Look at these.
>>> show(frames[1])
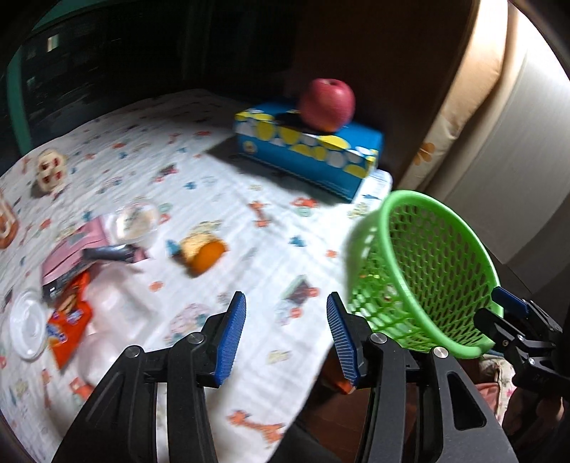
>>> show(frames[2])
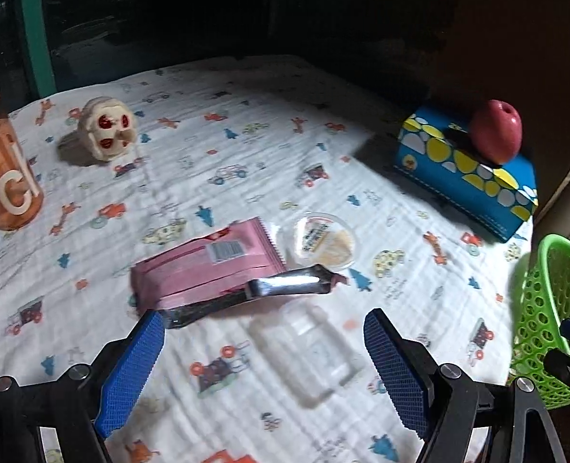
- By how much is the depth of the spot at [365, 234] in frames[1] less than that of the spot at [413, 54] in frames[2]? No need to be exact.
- 24 cm
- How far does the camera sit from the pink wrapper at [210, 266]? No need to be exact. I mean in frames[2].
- roughly 23 cm
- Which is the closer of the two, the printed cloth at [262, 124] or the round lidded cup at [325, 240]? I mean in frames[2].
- the round lidded cup
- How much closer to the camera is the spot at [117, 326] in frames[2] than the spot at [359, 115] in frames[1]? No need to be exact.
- 14 cm
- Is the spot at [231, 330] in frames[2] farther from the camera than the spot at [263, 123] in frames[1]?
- nope
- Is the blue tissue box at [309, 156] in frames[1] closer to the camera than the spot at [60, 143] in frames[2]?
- yep
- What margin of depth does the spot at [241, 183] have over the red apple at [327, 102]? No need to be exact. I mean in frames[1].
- roughly 8 cm
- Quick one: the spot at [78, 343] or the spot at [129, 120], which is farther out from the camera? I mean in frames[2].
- the spot at [129, 120]
